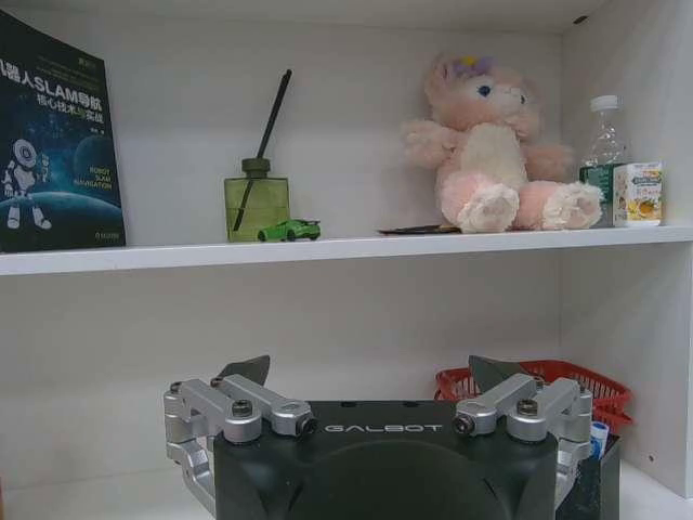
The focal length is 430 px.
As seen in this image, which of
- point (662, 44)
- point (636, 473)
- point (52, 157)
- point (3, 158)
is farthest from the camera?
point (636, 473)

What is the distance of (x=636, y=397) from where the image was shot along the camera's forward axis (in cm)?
60.1

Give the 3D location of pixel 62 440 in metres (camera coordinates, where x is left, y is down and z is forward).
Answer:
(0.422, 0.258, 0.621)

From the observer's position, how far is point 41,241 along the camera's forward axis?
1.527 ft

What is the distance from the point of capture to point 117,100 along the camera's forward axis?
1.955 ft

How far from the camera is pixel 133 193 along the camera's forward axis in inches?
24.01

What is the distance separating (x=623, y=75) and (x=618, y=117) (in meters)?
0.057

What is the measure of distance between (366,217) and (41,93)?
17.47 inches

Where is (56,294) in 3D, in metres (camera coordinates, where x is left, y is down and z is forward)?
(0.417, 0.041, 0.604)

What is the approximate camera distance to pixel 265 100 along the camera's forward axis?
0.634 meters

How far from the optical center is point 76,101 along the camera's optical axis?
1.751 feet

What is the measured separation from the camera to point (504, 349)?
73.7cm

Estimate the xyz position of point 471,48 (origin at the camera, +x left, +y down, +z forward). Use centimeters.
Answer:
(-19.9, -35.1, 68.4)

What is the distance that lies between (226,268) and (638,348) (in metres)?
0.602

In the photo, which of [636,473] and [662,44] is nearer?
[662,44]

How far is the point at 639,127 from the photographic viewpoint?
22.47 inches

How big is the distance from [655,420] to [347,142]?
58.6 centimetres

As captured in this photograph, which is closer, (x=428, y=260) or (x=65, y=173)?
(x=65, y=173)

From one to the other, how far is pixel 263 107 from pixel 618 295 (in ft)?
1.949

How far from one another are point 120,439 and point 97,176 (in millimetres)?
388

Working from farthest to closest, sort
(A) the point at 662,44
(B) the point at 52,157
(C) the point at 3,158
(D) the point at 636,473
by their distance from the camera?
(D) the point at 636,473 > (A) the point at 662,44 > (B) the point at 52,157 > (C) the point at 3,158

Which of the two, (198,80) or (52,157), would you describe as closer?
(52,157)

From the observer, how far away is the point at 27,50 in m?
0.474
